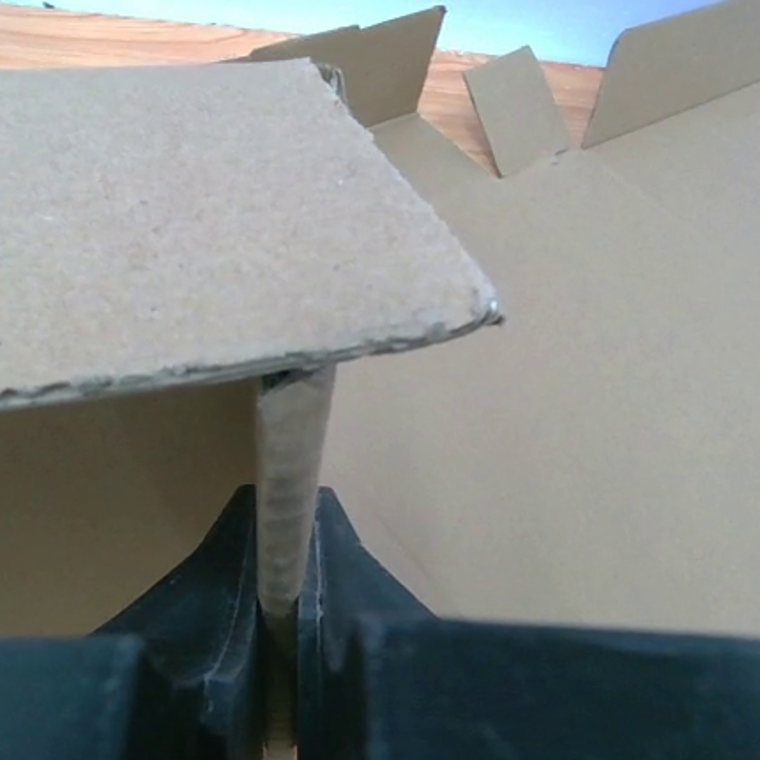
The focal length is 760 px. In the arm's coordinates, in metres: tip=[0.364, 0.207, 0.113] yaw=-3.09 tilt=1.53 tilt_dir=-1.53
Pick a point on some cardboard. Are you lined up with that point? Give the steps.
Cardboard: pixel (720, 451)
Going straight down, the gripper lands at: (248, 511)
Offset right in the picture ≈ 0.191 m
Offset up in the picture ≈ 0.096 m
Picture right, in the arm's axes = (cos(yaw), sin(yaw)) = (cos(-3.09), sin(-3.09)) = (-0.999, -0.052)
Picture up, in the arm's axes = (-sin(yaw), cos(yaw)) = (0.052, -0.999)
Move = offset right * picture right + offset up * picture up = 0.191 * (-0.999, -0.052) + 0.096 * (0.052, -0.999) = (-0.186, -0.106) m
New position = tip + move = (0.364, 0.207) + (-0.186, -0.106) = (0.178, 0.101) m
Length of the move = sqrt((-0.186)^2 + (-0.106)^2) = 0.214 m
Lined up (within 0.02 m)? 0.214 >= 0.02, so no
